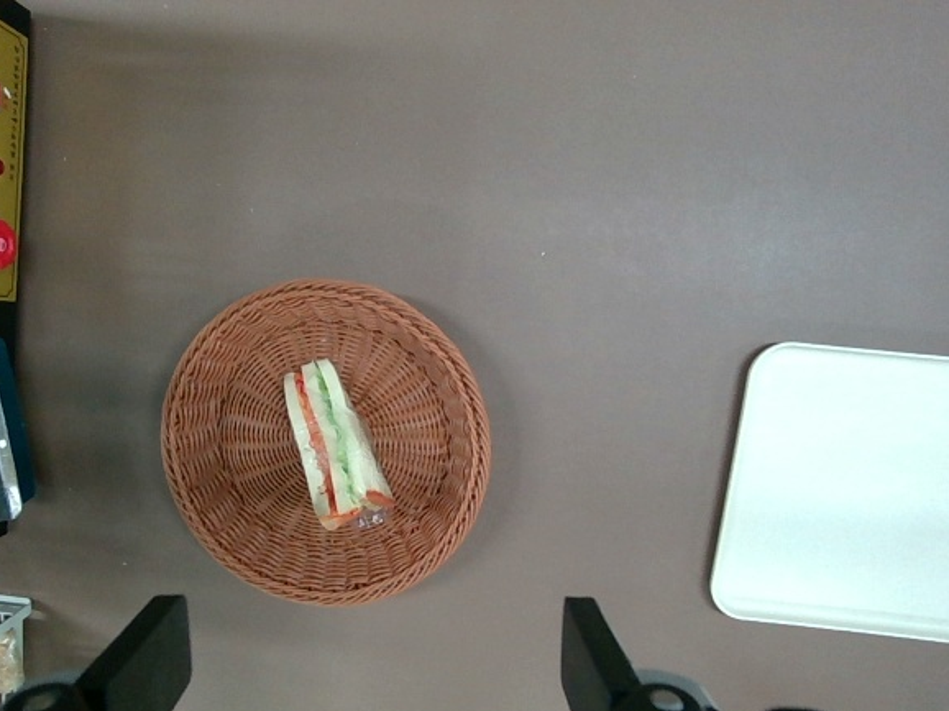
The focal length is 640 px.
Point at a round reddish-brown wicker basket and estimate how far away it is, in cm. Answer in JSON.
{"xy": [229, 477], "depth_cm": 60.9}
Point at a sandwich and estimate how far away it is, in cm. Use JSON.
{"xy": [337, 449], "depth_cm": 51.3}
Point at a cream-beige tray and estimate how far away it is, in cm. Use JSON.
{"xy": [851, 495], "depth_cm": 58.1}
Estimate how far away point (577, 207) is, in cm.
56.0
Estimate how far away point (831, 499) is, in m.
0.583
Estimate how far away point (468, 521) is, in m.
0.556
